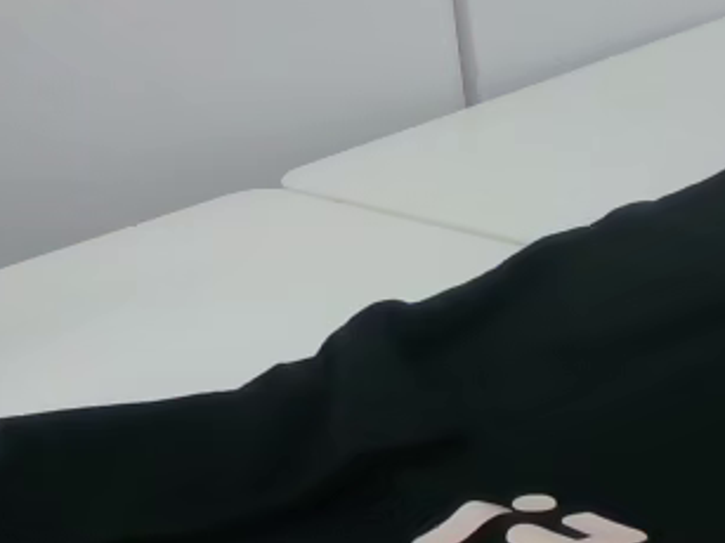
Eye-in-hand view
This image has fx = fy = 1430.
How do the point at (334, 511) and the point at (655, 279) compare, which is closer to the camera? Reply in plain English. The point at (334, 511), it seems.
distance camera the point at (166, 461)
In inches, please. Reply in plain English. About 20.1 inches from the camera.
what is distance of the point at (430, 518) to the camera
In inches, please. Reply in plain English. The depth is 17.7 inches.
How far are the point at (655, 279) and the point at (334, 511) from each other, in inches? Reply in plain English. Straight line: 8.5 inches.
Need depth of the point at (570, 121) from the camera. In inches, please. Reply in plain English. Roughly 35.8 inches.
Is the point at (319, 473) less than 40 inches from the camera? Reply YES or NO. YES
Guess how far the point at (603, 256) is from the lens. In inches, please. Reply in plain English. Estimated at 25.9 inches.
